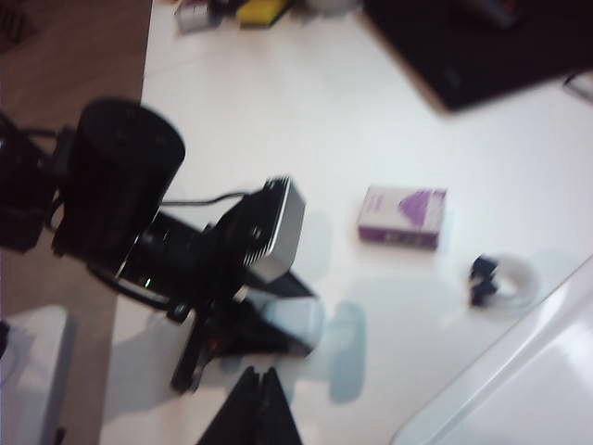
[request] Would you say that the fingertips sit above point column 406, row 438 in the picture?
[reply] yes
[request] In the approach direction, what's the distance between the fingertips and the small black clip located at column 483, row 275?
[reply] approx. 21.2 cm
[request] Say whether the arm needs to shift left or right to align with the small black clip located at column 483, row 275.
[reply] right
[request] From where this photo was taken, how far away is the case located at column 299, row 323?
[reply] approx. 35.2 cm
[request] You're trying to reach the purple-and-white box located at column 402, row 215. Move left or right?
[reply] right
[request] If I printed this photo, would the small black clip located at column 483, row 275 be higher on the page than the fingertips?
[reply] yes
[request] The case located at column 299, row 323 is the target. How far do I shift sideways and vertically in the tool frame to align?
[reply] 0.3 cm right, 17.5 cm down
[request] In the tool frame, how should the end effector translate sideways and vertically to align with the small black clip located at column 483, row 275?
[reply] 15.2 cm right, 13.6 cm down
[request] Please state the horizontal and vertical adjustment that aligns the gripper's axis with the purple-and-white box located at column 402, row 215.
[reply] 9.6 cm right, 11.7 cm down
